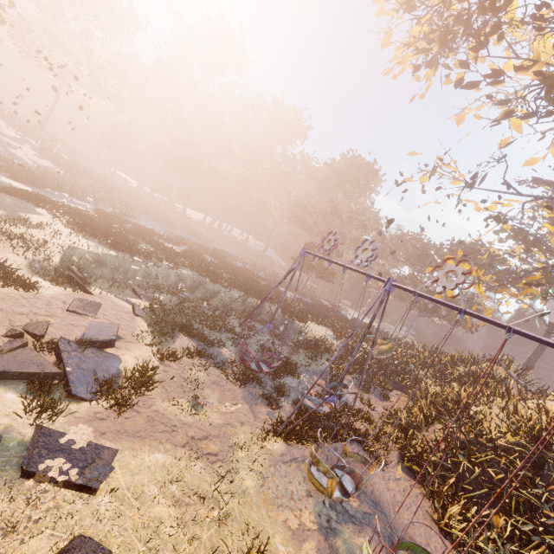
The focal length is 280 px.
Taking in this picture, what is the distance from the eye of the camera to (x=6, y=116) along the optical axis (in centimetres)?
4194

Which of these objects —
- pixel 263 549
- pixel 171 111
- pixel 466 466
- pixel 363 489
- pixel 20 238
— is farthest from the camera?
pixel 171 111

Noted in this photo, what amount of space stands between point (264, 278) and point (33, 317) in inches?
1213

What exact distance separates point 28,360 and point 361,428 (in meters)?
11.9

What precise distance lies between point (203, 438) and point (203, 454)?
549 millimetres

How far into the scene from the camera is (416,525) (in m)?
8.09

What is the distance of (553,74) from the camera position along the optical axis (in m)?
12.1

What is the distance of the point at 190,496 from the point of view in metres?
5.64

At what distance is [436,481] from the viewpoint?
9.71 meters

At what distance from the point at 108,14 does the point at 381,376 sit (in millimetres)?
63859

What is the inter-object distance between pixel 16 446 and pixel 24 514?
1.41 m

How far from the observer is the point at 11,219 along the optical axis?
15.8 meters

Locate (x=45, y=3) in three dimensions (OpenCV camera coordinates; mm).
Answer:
(-34848, -41101, 41688)

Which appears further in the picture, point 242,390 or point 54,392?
point 242,390

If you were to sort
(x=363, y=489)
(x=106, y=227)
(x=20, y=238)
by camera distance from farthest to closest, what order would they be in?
(x=106, y=227) > (x=20, y=238) > (x=363, y=489)

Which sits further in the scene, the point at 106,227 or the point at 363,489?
the point at 106,227

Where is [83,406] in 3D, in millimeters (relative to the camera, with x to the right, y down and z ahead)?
(-4734, 3166, 6777)

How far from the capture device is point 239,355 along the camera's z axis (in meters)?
12.5

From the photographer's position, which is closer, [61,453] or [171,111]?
[61,453]

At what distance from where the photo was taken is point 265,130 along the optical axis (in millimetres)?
62094

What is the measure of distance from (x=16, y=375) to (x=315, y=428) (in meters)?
9.22

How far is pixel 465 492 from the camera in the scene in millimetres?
9914

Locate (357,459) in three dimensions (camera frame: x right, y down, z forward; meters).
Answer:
(2.53, 5.70, 8.66)
